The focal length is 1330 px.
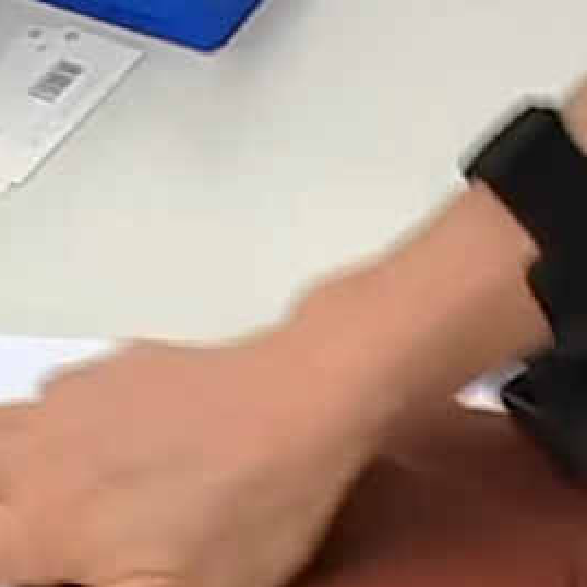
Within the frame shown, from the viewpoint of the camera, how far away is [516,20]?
1.001 metres

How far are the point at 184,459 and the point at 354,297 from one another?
2.16 inches

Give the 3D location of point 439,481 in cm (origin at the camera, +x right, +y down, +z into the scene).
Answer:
(3.7, 4.8, 34.6)

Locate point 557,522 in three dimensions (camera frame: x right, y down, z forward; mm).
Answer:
(67, 58, 343)

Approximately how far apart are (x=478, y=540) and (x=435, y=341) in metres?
0.063

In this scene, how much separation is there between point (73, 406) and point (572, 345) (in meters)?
0.126

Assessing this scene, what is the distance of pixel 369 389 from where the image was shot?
0.304m

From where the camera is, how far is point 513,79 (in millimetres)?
1027

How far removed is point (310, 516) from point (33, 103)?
0.279m

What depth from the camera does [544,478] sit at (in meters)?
0.352

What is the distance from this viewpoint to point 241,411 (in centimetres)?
31.3

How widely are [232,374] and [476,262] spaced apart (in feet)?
0.215

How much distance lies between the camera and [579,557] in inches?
13.28

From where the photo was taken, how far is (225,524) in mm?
306

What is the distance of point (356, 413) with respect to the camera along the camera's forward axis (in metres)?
0.304

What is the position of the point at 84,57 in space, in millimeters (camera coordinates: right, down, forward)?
(-87, -98, 546)

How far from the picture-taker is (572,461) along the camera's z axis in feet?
1.161
